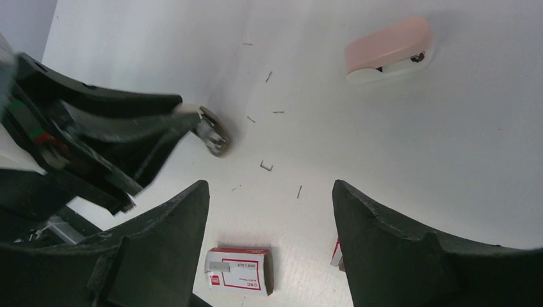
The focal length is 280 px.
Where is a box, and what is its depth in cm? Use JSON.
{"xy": [238, 267], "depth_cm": 25.5}
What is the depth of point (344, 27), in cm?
25.2
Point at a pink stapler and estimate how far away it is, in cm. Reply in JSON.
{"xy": [390, 54], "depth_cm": 19.6}
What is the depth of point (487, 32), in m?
0.198
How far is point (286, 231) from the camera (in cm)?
25.4
